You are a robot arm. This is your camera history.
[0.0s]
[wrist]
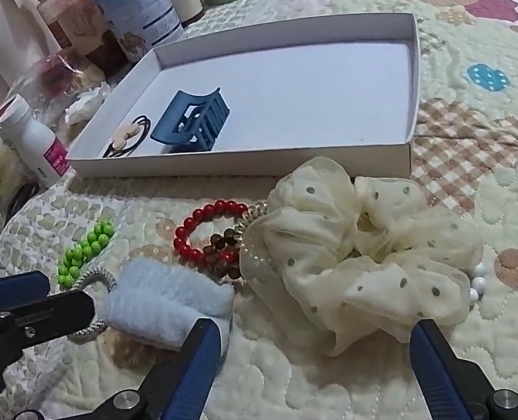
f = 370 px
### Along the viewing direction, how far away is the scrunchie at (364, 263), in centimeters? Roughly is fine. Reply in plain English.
Depth: 17 cm.

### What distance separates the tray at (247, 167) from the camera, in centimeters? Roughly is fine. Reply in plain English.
Maybe 27 cm.

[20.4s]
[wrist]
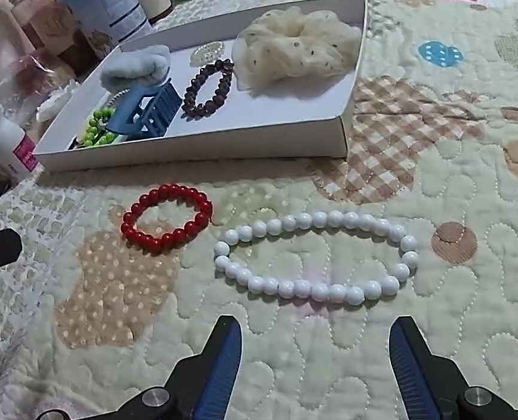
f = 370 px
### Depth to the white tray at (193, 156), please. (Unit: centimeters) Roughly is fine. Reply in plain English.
It's about 28 cm away.

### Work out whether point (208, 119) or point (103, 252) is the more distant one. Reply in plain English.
Farther: point (208, 119)

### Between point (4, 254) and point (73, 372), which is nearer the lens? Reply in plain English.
Point (4, 254), by the look of it.

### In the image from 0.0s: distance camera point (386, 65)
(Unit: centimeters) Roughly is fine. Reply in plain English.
Approximately 32 cm.

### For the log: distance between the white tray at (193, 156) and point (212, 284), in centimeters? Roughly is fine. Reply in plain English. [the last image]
Around 11 cm, point to point.

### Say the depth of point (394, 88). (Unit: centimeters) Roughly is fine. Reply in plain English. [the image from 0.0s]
Somewhere near 30 cm.

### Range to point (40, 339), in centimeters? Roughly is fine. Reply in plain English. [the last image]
Roughly 24 cm.

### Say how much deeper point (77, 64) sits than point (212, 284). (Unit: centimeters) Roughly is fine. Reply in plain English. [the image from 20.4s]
It's 32 cm farther away.

